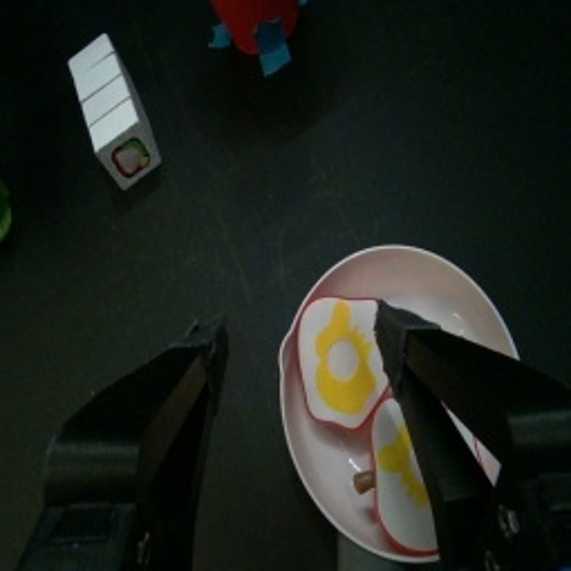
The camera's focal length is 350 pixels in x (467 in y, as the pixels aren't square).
Q: camera to the surface at 522,153 distance pls
Tell me briefly.
A: Close to 22.6 centimeters.
Q: Who is nearer to the camera, the surface at 115,323 or the white pan seen at 444,278? Tell me briefly.
A: Should be the white pan seen at 444,278.
Q: How far off is the surface at 14,126 from whoever took this picture? Tell me briefly.
A: About 33.8 centimeters.
Q: how far away is the surface at 384,507 from the camera in this shot
Tell me briefly.
A: The surface at 384,507 sits about 16.0 centimeters away.
Q: Estimate how far from the lens the surface at 222,79 is. Tell me briefly.
A: 30.3 centimeters.
Q: In terms of depth, which comes first from the camera: the surface at 108,90 or the surface at 310,442? Tell me briefly.
A: Going with the surface at 310,442.
Q: Calculate the distance from the surface at 222,79 to the white pan seen at 444,278. Tell me briefly.
A: Around 22.1 centimeters.
